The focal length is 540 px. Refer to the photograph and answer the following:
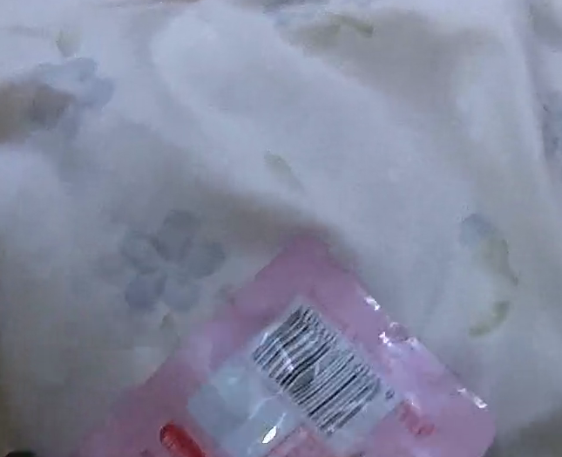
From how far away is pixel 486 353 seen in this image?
0.357ft

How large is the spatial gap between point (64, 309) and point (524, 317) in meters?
0.101

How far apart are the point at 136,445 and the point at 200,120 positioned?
72 mm

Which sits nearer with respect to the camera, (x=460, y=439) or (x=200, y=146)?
(x=460, y=439)

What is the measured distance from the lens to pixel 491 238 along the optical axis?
0.116m

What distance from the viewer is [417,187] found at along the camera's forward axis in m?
0.119

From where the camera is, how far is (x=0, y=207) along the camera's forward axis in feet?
0.365

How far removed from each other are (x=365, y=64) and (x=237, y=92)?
1.26 inches

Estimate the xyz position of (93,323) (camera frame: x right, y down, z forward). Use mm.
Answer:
(-39, 19, 105)

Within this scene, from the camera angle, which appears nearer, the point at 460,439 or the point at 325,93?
the point at 460,439

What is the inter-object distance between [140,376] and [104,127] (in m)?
0.056

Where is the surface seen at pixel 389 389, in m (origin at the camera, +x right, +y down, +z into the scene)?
(0.022, 0.032, 0.103)

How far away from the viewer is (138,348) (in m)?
0.104

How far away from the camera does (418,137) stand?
0.122 meters

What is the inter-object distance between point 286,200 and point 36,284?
0.057 meters

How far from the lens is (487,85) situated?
0.116 metres

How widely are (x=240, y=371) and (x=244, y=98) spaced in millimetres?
63

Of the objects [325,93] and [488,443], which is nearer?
[488,443]

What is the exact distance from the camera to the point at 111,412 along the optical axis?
100mm

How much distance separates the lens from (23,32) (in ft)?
0.407

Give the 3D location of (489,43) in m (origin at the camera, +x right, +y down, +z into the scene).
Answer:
(0.050, -0.046, 0.117)
